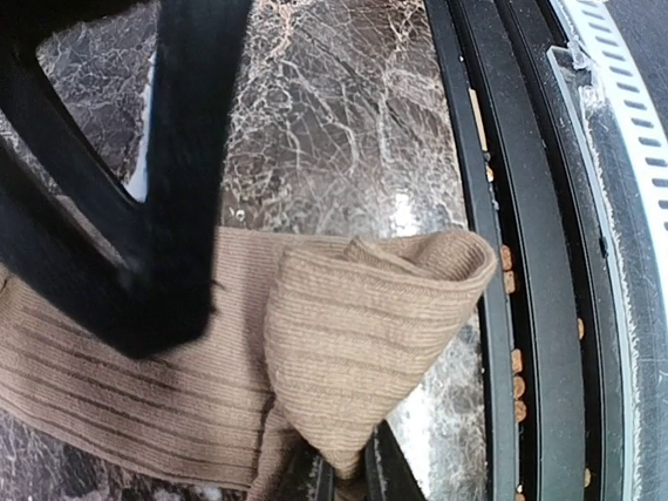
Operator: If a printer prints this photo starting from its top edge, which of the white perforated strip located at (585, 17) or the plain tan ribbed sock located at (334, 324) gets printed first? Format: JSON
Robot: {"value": "the white perforated strip"}
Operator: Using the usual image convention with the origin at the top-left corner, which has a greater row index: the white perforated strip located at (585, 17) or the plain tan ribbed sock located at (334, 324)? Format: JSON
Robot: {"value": "the plain tan ribbed sock"}
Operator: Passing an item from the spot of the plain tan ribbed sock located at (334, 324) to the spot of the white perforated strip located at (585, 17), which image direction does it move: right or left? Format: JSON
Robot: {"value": "right"}
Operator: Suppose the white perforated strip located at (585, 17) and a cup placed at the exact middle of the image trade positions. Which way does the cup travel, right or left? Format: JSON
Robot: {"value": "right"}
